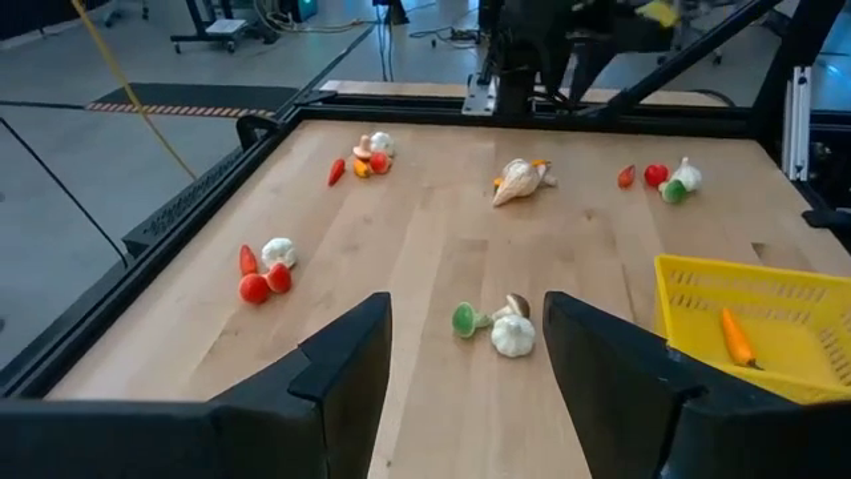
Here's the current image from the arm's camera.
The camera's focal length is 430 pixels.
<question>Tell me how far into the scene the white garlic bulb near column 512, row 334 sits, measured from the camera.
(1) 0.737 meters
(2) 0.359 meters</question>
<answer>2</answer>
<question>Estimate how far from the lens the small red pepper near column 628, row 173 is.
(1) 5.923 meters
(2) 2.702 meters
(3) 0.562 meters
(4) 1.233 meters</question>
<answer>3</answer>
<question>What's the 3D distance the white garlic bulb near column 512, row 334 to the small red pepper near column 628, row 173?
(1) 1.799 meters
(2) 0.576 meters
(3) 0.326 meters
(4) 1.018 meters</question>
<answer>3</answer>
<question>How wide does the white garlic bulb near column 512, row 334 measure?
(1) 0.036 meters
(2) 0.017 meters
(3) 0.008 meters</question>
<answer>1</answer>
